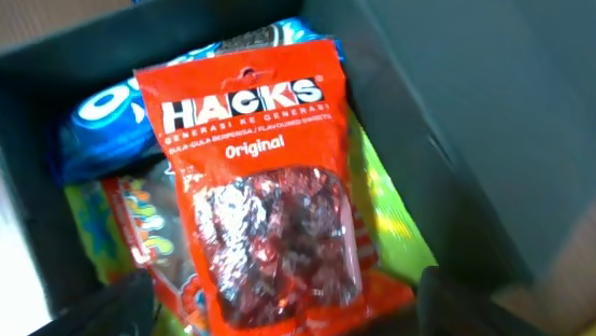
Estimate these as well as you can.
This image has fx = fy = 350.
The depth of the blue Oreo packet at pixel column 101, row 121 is 183 mm.
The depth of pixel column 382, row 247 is 212 mm.
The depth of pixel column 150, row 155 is 196 mm.
